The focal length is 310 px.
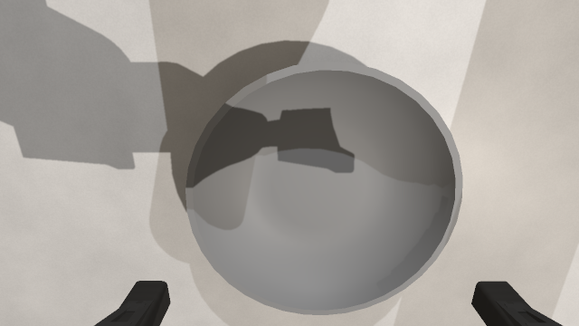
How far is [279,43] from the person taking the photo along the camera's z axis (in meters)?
0.134

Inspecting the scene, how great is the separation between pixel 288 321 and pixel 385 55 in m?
0.155

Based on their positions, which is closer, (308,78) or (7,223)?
(308,78)

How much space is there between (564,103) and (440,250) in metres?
0.090

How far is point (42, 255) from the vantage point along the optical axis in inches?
6.60

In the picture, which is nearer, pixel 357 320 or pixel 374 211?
pixel 374 211

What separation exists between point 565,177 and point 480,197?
0.042m

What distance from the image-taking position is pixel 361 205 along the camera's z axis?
0.154 metres

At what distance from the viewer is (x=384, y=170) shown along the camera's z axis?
0.147 meters

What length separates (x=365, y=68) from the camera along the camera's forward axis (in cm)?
11.3

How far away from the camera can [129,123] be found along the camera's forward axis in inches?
5.70

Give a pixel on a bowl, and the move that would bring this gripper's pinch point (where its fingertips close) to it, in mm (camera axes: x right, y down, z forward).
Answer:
(324, 188), offset (8, -27, 58)

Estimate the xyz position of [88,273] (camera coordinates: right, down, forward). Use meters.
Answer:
(-0.113, 0.062, 0.171)

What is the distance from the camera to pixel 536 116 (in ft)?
0.471

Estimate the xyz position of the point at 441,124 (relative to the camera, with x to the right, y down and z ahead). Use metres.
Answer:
(0.059, -0.015, 0.119)

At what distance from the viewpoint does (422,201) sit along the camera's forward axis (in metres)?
0.142

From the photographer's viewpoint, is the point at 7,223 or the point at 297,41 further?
the point at 7,223

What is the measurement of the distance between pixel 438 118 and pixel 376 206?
0.054 meters
